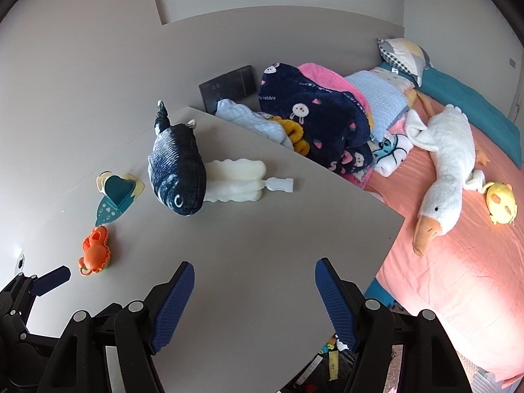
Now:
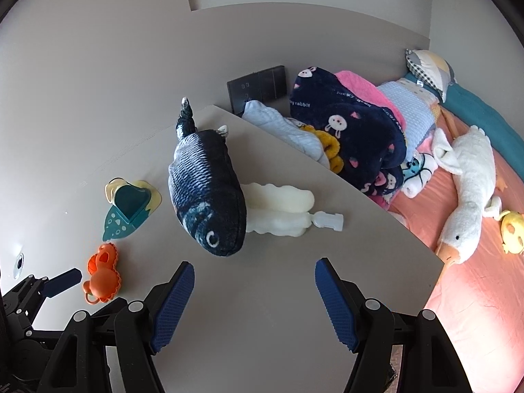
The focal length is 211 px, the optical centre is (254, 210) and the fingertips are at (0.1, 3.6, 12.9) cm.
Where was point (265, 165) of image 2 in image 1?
[231, 150]
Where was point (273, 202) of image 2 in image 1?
[230, 173]
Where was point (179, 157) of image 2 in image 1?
[156, 147]
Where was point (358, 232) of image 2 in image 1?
[310, 195]
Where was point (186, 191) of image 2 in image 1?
[160, 170]
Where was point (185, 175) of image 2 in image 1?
[159, 158]
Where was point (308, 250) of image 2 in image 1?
[266, 213]
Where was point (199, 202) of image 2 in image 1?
[169, 175]
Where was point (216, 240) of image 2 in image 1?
[181, 201]
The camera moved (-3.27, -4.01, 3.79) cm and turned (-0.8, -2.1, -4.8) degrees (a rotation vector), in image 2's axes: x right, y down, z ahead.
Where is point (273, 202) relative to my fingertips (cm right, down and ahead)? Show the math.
Match in image 1: (230, 173)
Lens distortion: small
Without the rotation = (230, 173) rotated by (0.8, 2.1, 4.8) degrees = (241, 169)
Disparity in y = 169 - 202 = -33 px
Pixels from centre = 169 - 210 = -41 px
Depth = (focal length * move down - pixels from centre * move ahead) / disparity = (211 * (-4.01) - (-41) * 3.79) / (-33) = (-846.11 - (-155.39)) / (-33) = -690.72 / (-33) = 20.9 cm
Right of the camera = (x - centre x) * depth / focal length = (273 - 254) * 20.9 / 211 = 1.9 cm
Down from the camera = (y - centre y) * depth / focal length = (202 - 210) * 20.9 / 211 = -0.8 cm
From the fingertips = (right, down, depth) - fingertips = (1.9, -0.8, 20.9) - (0.1, 3.6, 12.9) = (1.8, -4.4, 8.0) cm
Between the fingers? no
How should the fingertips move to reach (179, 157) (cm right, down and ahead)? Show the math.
Match in image 1: (156, 147)
Lens distortion: too large to triangulate
Depth: about 22.3 cm
Right of the camera: about -8.4 cm
Down from the camera: about -5.9 cm
From the fingertips = (right, down, depth) - fingertips = (-8.4, -5.9, 22.3) - (0.1, 3.6, 12.9) = (-8.5, -9.5, 9.4) cm
Between the fingers? no
